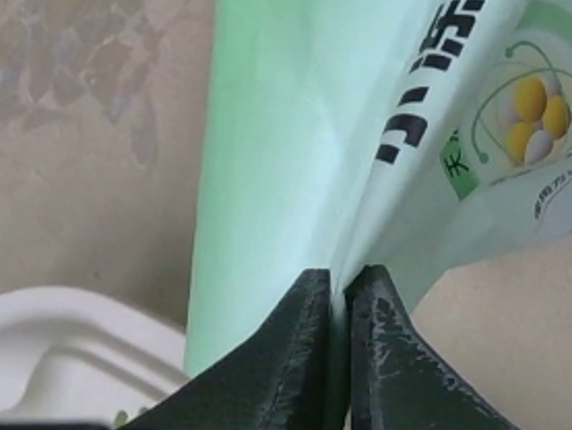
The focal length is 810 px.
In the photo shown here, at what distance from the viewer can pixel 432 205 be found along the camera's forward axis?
0.492 ft

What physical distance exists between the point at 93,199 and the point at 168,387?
0.453 ft

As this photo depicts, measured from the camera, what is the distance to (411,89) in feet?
0.46

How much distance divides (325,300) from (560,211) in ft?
0.31

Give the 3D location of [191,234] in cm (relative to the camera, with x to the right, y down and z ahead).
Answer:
(-4.1, 0.8, 36.6)

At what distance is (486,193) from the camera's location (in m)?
0.16

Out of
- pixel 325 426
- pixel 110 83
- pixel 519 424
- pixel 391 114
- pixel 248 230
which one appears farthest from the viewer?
pixel 110 83

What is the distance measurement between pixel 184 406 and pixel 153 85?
0.30 m

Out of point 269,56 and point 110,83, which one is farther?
point 110,83

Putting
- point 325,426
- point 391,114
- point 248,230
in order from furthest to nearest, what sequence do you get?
point 248,230, point 391,114, point 325,426

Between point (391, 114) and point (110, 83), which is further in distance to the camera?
point (110, 83)

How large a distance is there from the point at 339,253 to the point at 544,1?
0.223 ft

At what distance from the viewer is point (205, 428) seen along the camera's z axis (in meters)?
0.08

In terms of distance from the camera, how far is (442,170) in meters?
0.15

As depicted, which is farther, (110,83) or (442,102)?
(110,83)

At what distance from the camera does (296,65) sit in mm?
176

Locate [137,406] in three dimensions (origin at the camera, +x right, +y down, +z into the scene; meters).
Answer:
(-0.046, 0.060, 0.266)

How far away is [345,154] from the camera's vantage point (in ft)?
0.54

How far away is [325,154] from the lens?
0.545 feet

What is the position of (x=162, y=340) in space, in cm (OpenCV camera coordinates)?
(-4.0, 4.1, 27.7)

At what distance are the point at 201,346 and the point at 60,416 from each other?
117 millimetres

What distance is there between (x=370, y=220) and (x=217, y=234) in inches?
1.90

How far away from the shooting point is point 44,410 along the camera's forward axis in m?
0.27
